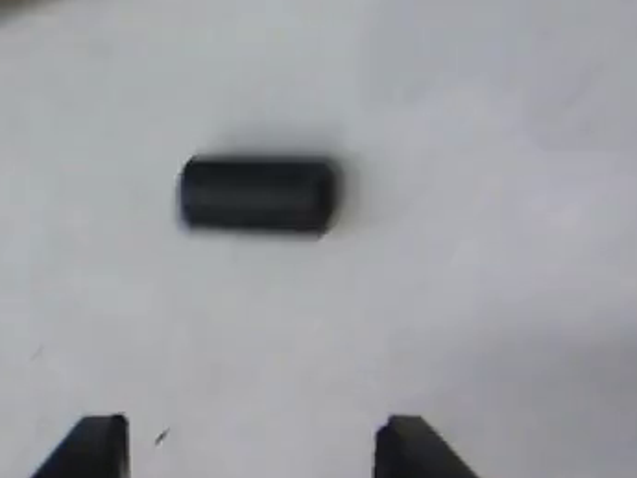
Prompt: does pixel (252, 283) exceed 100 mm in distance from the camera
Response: Yes

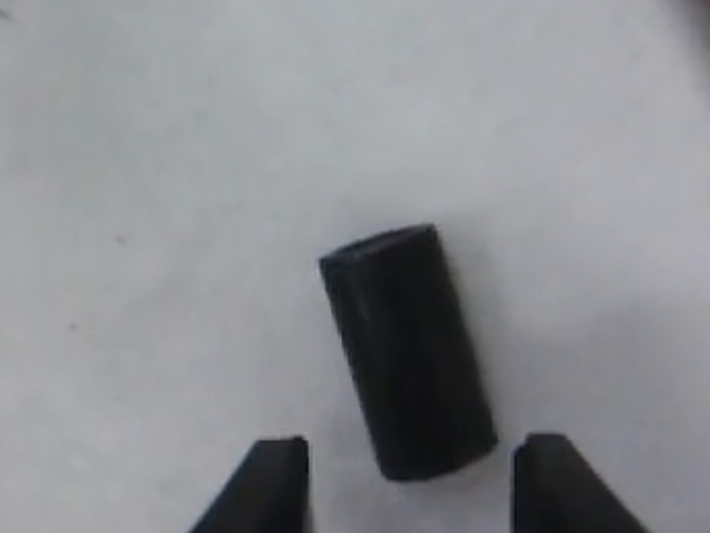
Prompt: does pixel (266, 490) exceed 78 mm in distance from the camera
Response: Yes

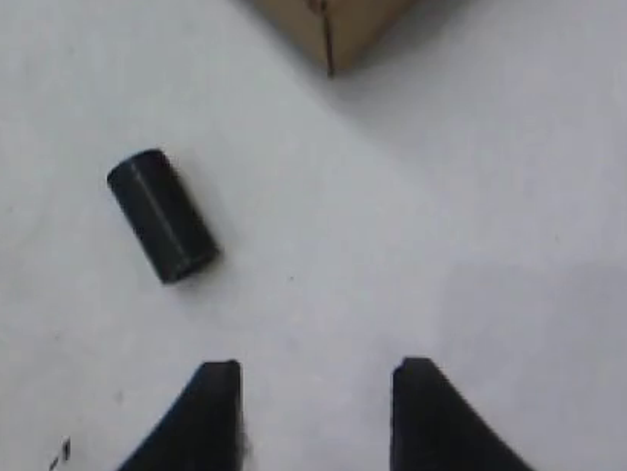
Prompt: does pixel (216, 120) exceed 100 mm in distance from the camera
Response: Yes

